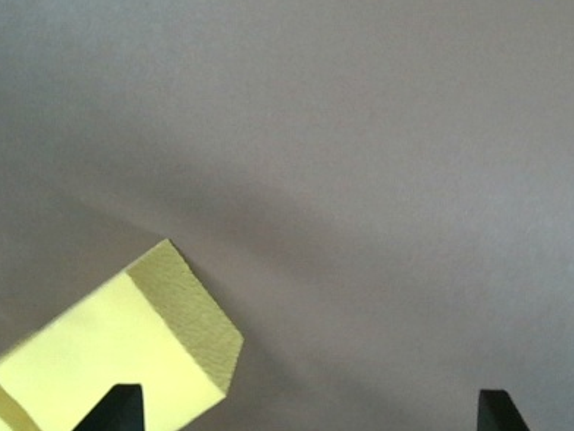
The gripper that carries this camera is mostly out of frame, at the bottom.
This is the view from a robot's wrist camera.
Operator: State the gripper-frame displacement from the fingertips to the yellow block. A rough figure will do.
Robot: Shift 6 centimeters to the left, 1 centimeter up and 4 centimeters forward.
